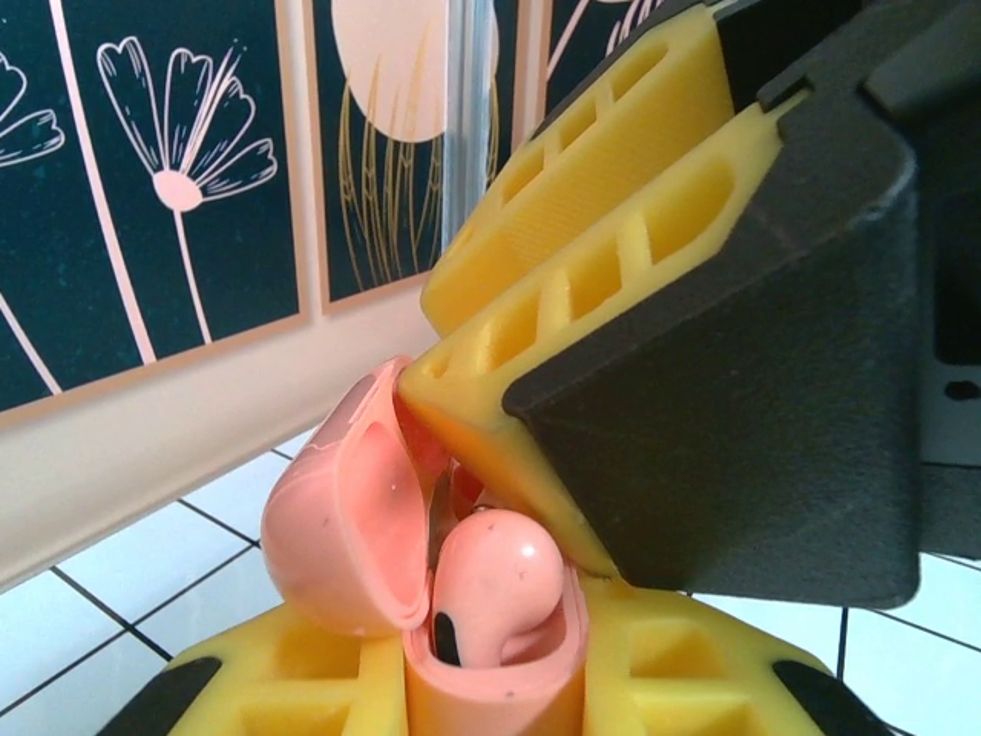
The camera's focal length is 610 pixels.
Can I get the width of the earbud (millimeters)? approximately 16 millimetres
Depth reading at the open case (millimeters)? approximately 67 millimetres
